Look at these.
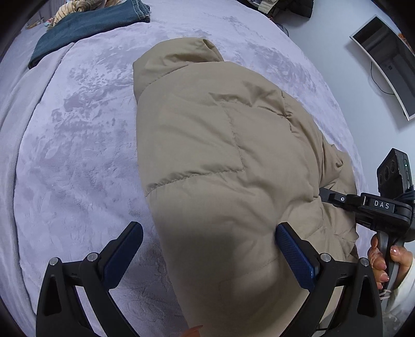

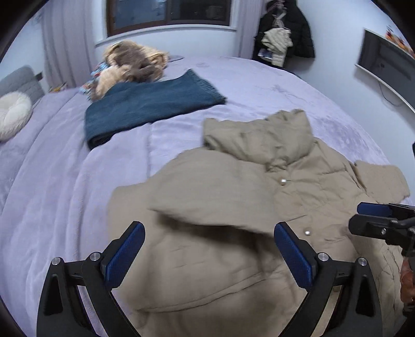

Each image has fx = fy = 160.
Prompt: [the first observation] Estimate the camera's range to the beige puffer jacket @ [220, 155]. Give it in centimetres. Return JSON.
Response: {"value_cm": 10.3}

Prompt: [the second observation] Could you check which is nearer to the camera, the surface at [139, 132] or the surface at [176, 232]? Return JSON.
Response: {"value": "surface at [176, 232]"}

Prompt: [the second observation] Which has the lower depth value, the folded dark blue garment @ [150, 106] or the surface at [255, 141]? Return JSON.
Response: {"value": "surface at [255, 141]"}

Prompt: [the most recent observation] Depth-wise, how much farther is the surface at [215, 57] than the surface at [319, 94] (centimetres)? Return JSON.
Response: {"value_cm": 37.9}

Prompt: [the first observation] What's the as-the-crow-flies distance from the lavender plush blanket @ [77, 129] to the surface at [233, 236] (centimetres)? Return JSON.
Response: {"value_cm": 22.7}

